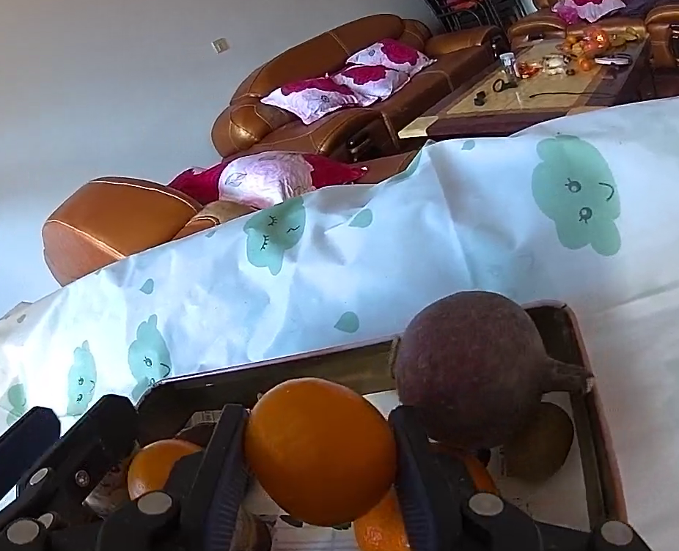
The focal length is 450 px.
The depth of the spot at pixel (204, 308) is 0.9 feet.
Seen from the camera, the spot at pixel (188, 173) lies at a depth of 6.7 feet.
The depth of the spot at pixel (328, 69) is 8.9 feet.
As far as I can tell, the spot at pixel (416, 113) is 7.6 feet from the camera.
The distance separating the spot at pixel (659, 491) and the spot at pixel (40, 56) is roughly 9.1 feet.
Relative to the camera, the spot at pixel (657, 165) sits at a depth of 0.6 feet.
The camera sees the spot at pixel (659, 491) at a depth of 0.4 feet.
The estimated depth of the spot at pixel (40, 56) from the camera is 6.1 feet.
